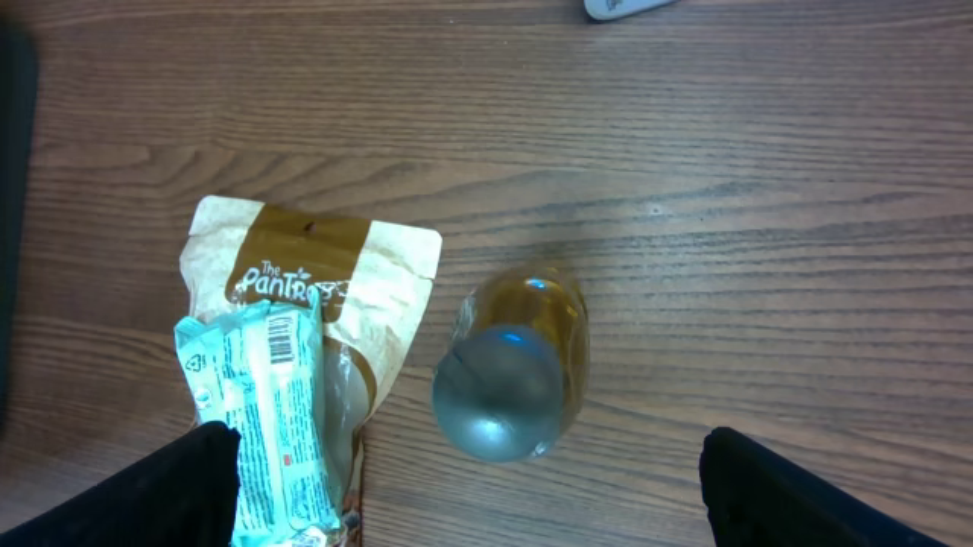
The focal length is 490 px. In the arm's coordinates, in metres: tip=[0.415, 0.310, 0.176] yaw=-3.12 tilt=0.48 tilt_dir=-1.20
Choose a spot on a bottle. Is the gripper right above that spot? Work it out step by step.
Bottle: at (511, 371)
Going straight down, the gripper lands at: (494, 428)
Gap right in the image ≈ 0.004 m
Gap up in the image ≈ 0.013 m
Image right, in the arm's axes = (cos(yaw), sin(yaw)) = (cos(-3.12), sin(-3.12)) = (-1.000, -0.022)
Image up, in the arm's axes = (-sin(yaw), cos(yaw)) = (0.022, -1.000)
Move = gap right × image right + gap up × image up = 0.004 × (-1.000, -0.022) + 0.013 × (0.022, -1.000) = (-0.004, -0.013) m
Goal = tip + move = (0.415, 0.310) + (-0.004, -0.013) = (0.411, 0.297) m
Length of the move = √((-0.004)² + (-0.013)²) = 0.014 m
Lined up (within 0.02 m)? 0.014 < 0.02, so yes
